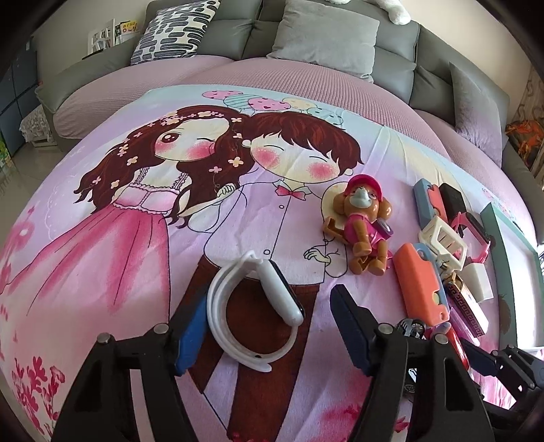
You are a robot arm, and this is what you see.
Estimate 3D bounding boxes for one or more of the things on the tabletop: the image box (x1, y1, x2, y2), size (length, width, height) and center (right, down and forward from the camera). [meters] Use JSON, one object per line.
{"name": "white smartwatch", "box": [207, 251, 304, 372], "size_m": [0.057, 0.043, 0.028], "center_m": [-0.010, 0.049, 0.097]}
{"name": "brown monkey toy", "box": [323, 174, 392, 276], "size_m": [0.071, 0.048, 0.031], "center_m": [0.064, 0.001, 0.144]}

